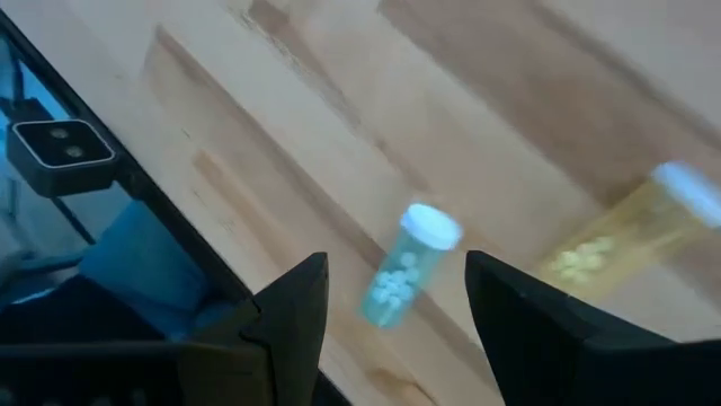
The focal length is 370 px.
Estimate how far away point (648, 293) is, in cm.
15.0
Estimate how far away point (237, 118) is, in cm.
21.8
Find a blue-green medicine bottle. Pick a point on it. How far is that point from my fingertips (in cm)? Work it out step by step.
Where the fingertips would meet: at (402, 265), depth ~ 10.9 cm
Blue-green medicine bottle: at (432, 232), depth ~ 16.8 cm
Forward = object depth - fingertip depth = 16.8 - 10.9 = 5.9 cm
Right of the fingertips ~ 1.9 cm
Down from the fingertips ~ -0.5 cm
Distance = sqrt(forward**2 + right**2 + down**2) = sqrt(5.9**2 + 1.9**2 + (-0.5)**2) = 6.2 cm
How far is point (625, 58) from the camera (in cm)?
13.6
